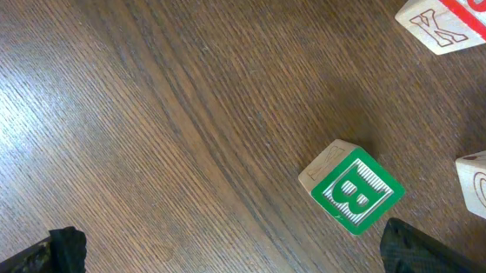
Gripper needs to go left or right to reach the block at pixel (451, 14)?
Going by the photo, right.
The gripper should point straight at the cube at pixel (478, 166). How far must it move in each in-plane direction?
Slide 0.12 meters to the right and 0.00 meters up.
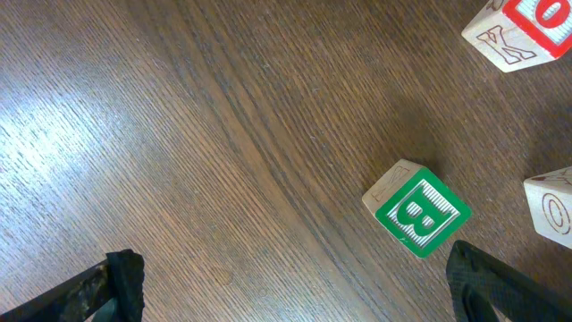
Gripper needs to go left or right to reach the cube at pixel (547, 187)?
Going by the photo, right.
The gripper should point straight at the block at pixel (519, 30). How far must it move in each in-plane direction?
Slide 0.09 meters to the right and 0.07 meters up.
